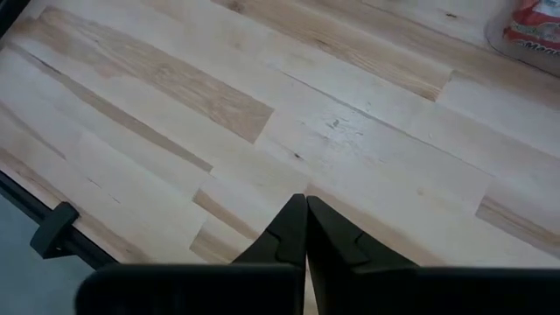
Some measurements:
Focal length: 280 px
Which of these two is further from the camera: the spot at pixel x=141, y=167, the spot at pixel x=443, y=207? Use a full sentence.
Between the spot at pixel x=141, y=167 and the spot at pixel x=443, y=207, the one lying at greater depth is the spot at pixel x=141, y=167.
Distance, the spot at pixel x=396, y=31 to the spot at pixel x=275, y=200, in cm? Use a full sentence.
The actual distance between the spot at pixel x=396, y=31 and the spot at pixel x=275, y=200 is close to 23.5 centimeters.
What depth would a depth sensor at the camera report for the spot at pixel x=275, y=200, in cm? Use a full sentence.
In camera coordinates, the spot at pixel x=275, y=200 has a depth of 30.0 centimeters.
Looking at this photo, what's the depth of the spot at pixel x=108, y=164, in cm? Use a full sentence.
The camera is separated from the spot at pixel x=108, y=164 by 33.6 centimeters.
